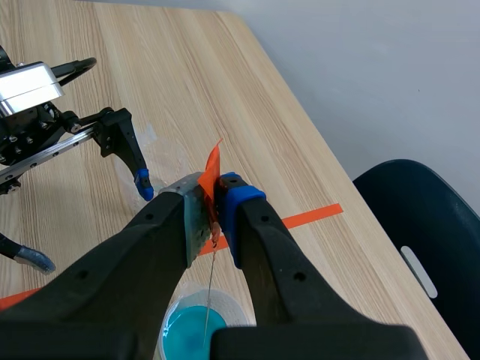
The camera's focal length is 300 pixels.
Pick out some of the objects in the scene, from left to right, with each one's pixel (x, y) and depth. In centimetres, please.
- clear plastic bag: [166, 160]; 50.8 cm
- orange tape strip: [293, 221]; 51.3 cm
- dark green chair: [419, 211]; 57.7 cm

